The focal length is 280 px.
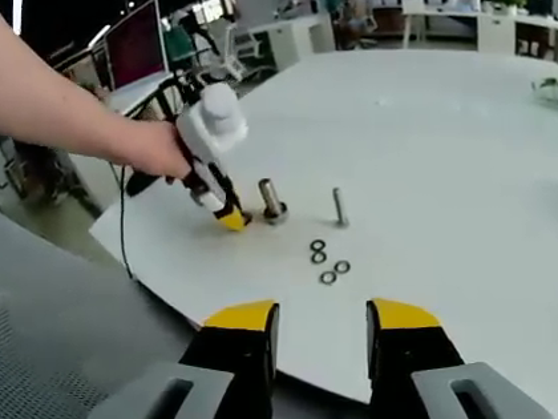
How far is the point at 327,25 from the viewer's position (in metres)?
3.547

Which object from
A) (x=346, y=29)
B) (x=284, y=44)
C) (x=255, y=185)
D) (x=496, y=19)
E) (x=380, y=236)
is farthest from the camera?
(x=346, y=29)

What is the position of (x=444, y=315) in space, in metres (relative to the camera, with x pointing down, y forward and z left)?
(0.111, 0.231, -0.159)

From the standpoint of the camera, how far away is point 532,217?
10.21 inches

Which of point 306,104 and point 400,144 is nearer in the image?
point 400,144

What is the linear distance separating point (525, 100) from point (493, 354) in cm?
63.3

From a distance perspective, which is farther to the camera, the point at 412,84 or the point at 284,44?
the point at 284,44

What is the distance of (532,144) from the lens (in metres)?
0.348

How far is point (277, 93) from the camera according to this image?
857mm

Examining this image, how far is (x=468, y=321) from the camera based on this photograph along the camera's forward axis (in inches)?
8.49

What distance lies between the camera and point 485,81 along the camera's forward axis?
0.575 metres

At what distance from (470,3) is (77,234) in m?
4.696

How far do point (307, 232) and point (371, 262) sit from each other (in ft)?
0.327

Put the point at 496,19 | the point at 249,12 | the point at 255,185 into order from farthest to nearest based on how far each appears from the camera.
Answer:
the point at 249,12 → the point at 496,19 → the point at 255,185

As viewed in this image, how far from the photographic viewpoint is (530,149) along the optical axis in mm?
341

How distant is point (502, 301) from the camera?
0.211m

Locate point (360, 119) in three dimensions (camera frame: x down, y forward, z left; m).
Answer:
(-0.197, 0.576, -0.177)

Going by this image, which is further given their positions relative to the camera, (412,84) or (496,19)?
(496,19)

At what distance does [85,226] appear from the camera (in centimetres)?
220.4

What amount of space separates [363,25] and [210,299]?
16.394 feet

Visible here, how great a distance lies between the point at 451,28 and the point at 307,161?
5370 mm

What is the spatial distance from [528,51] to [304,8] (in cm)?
421.5

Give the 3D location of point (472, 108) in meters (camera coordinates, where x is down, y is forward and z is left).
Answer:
(-0.217, 0.489, -0.426)
